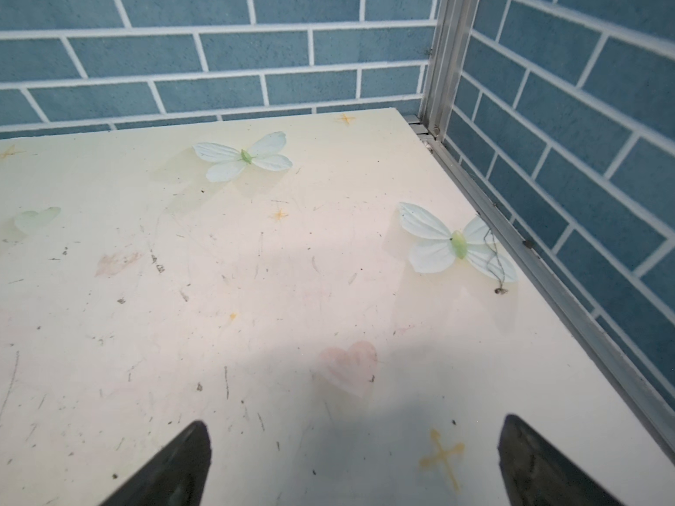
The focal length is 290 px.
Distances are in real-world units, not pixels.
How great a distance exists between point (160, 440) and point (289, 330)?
87 millimetres

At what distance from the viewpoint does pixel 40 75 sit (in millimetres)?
338

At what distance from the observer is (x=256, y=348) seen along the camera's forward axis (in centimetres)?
19.1

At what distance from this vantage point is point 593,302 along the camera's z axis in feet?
0.83

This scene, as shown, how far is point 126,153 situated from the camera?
34.2 centimetres

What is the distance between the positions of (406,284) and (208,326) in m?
0.14

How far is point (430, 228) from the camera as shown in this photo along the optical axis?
0.27 meters

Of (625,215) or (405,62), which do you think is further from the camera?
(405,62)

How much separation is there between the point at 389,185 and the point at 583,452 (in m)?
0.24

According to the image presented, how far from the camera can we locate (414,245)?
252 mm

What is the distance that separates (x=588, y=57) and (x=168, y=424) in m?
0.38

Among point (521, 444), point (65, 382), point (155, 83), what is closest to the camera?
point (521, 444)

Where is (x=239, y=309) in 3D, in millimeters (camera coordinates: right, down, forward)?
(-68, 38, 210)

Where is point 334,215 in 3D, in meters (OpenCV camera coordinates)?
(-0.001, -0.032, 0.277)

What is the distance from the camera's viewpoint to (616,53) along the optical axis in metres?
0.21

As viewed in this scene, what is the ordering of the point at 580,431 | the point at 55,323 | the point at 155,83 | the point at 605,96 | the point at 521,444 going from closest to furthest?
the point at 521,444, the point at 580,431, the point at 55,323, the point at 605,96, the point at 155,83

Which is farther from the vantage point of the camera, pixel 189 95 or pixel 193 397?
pixel 189 95

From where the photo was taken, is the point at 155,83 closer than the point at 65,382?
No

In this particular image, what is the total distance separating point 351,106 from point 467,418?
0.40 m

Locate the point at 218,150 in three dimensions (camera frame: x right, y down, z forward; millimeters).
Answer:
(-136, -109, 349)

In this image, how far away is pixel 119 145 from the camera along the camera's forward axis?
1.159ft

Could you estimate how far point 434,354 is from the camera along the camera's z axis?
0.19 metres

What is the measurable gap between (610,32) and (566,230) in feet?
0.48
